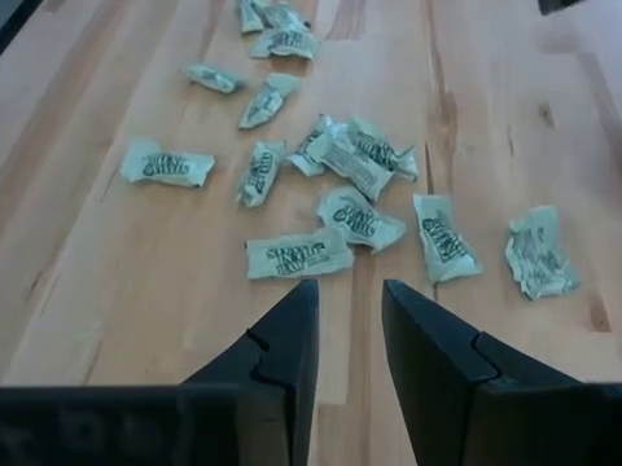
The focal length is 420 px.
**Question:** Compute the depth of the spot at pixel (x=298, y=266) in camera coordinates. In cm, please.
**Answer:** 23.1 cm

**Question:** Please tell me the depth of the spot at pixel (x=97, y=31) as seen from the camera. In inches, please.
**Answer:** 14.8 in

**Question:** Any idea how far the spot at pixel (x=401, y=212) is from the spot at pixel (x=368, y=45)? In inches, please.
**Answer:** 6.4 in

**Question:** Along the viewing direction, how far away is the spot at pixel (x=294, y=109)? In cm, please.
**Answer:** 30.5 cm

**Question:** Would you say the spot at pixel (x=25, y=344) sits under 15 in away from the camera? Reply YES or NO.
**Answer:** YES

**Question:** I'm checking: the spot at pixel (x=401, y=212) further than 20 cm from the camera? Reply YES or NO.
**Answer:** YES

